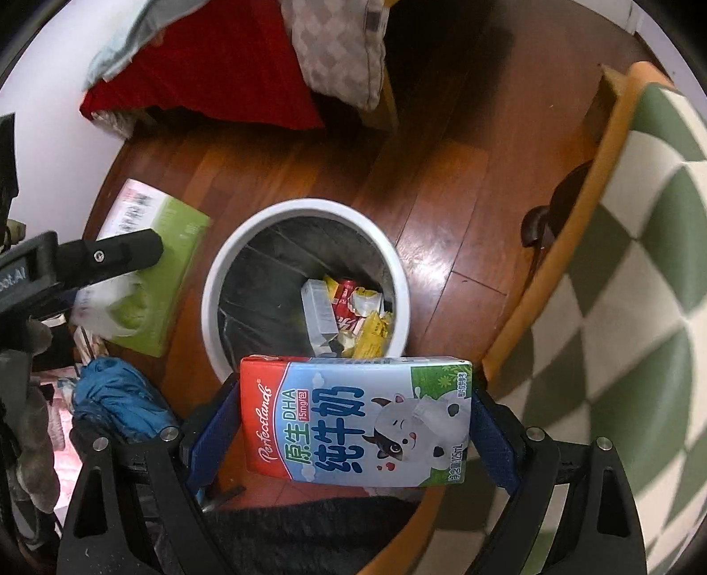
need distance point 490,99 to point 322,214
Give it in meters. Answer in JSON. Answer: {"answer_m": 0.605}
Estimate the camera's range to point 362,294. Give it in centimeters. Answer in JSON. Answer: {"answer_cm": 44.6}
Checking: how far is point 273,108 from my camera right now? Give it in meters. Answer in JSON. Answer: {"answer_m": 0.496}
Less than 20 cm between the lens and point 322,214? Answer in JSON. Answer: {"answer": false}
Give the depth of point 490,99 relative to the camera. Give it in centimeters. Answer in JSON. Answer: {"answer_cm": 51.7}
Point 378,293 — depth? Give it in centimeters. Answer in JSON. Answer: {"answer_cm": 44.2}
